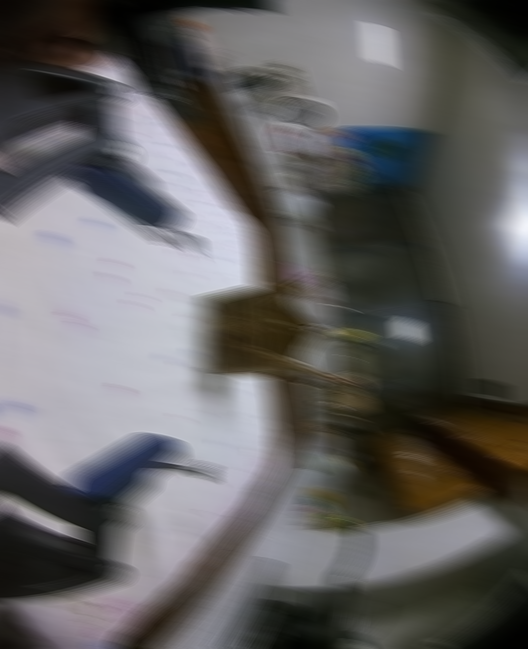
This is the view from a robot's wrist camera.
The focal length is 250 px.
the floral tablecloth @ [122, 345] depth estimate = 24 cm
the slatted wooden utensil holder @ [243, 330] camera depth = 43 cm
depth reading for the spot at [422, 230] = 194 cm
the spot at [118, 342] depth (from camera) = 24 cm
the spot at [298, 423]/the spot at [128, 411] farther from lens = the spot at [298, 423]
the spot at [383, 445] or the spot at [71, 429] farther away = the spot at [383, 445]
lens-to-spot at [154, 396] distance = 28 cm
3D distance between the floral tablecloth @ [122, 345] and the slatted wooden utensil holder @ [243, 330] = 23 cm
